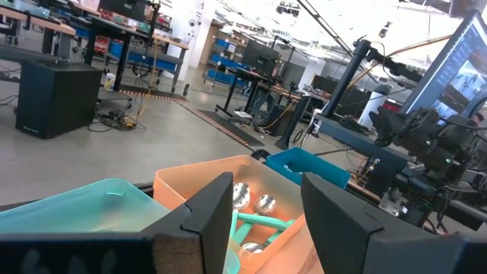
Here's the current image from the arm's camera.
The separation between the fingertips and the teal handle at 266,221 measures 0.319 meters.
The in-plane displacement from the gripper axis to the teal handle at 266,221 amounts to 0.024 meters to the right and 0.209 meters down.
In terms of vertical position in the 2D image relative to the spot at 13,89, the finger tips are further down.
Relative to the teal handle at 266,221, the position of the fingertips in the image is higher.
